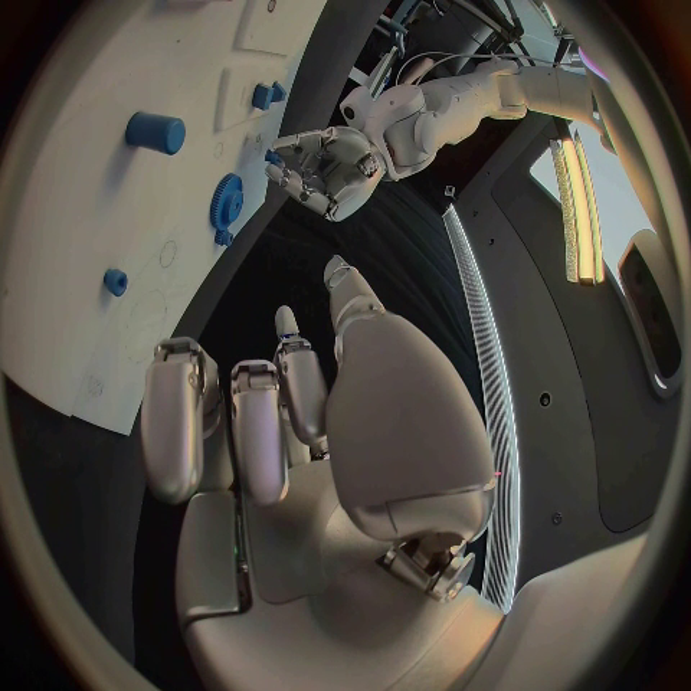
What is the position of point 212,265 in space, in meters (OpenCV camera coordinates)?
(-0.192, -0.096, 0.244)

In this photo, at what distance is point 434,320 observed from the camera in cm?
138.3

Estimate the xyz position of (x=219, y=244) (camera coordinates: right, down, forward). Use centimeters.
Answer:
(-16.6, -11.1, 22.2)

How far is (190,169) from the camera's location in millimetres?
114

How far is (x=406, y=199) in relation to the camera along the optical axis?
2.002 metres

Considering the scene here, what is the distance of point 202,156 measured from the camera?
0.119m

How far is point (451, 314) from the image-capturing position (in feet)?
5.374

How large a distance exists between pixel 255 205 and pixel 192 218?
18.3cm

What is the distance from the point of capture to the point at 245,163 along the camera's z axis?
199mm

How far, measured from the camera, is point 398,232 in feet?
4.834

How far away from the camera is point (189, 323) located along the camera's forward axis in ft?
0.838

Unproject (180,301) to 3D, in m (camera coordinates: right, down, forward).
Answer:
(-0.201, -0.044, 0.193)

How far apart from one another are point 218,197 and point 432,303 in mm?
1580

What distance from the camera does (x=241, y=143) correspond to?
6.48 inches
